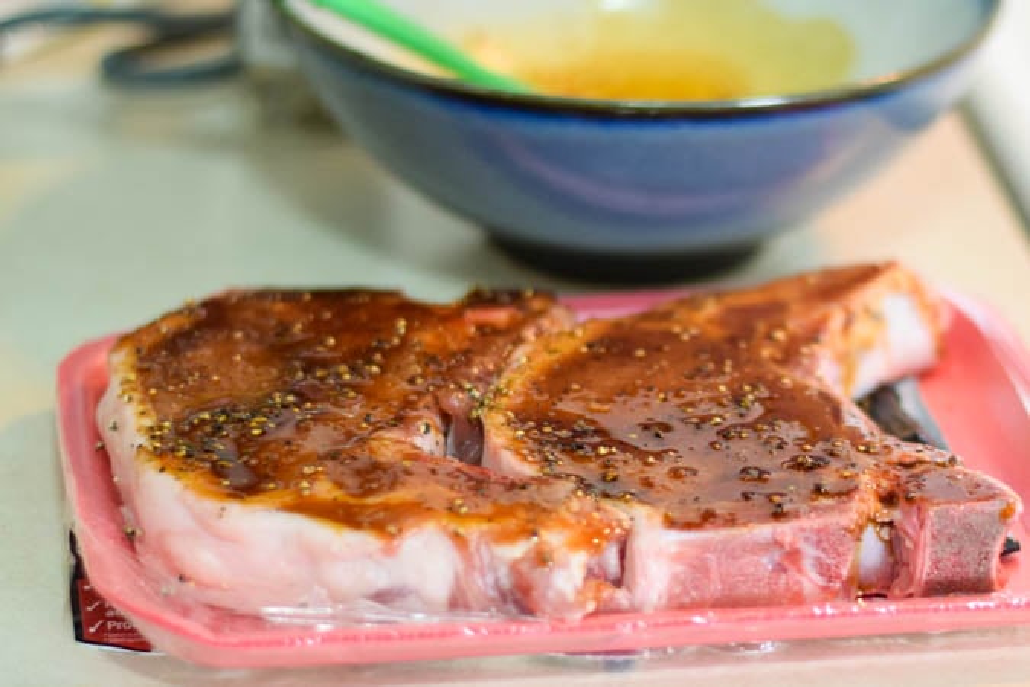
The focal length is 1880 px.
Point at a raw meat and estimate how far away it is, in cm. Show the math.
Position in the image: (342, 461)
Edges: (104, 397), (621, 530)
Span in pixels = sqrt((621 - 104)^2 + (530 - 397)^2) = 534 px
True span: about 12.5 cm
Depth = focal length * true span / span in pixels = 1880 * 12.5 / 534 = 44.0 cm
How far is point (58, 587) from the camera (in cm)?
45.8
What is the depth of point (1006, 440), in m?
0.494
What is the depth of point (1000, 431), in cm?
49.8
